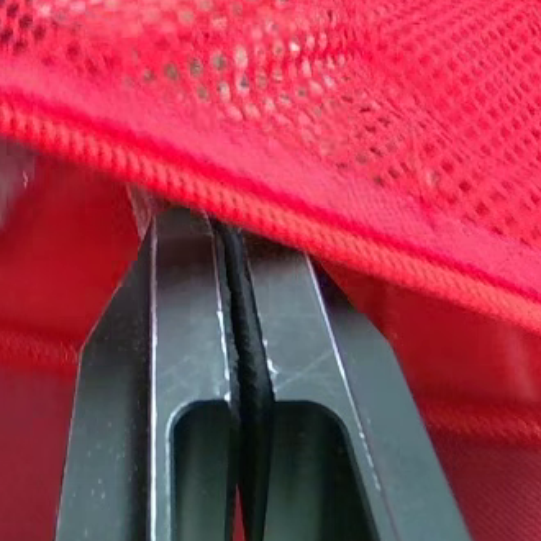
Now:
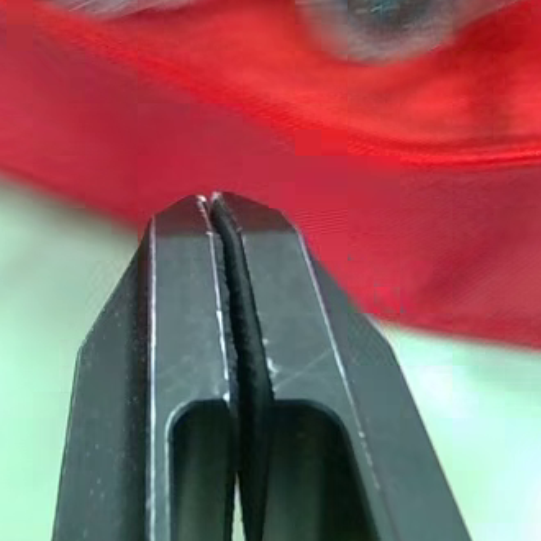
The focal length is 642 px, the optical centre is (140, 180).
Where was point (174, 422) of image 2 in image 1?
on the gripper
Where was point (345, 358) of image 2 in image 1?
on the gripper
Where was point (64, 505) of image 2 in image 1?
on the gripper
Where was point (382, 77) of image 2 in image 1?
hidden
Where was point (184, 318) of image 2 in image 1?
moved
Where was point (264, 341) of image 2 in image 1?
on the gripper
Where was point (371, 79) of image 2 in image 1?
hidden
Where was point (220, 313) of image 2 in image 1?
on the gripper
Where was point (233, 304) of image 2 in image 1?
on the gripper
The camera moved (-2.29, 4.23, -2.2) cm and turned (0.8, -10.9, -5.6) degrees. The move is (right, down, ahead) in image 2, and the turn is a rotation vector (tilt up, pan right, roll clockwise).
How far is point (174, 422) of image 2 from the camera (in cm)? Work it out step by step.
Same point in image 1: it moves with the camera, so can't triangulate
Depth by eye ≈ 5.6 cm
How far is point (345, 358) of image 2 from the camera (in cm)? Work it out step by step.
Same point in image 1: it moves with the camera, so can't triangulate
Depth by eye ≈ 6.2 cm
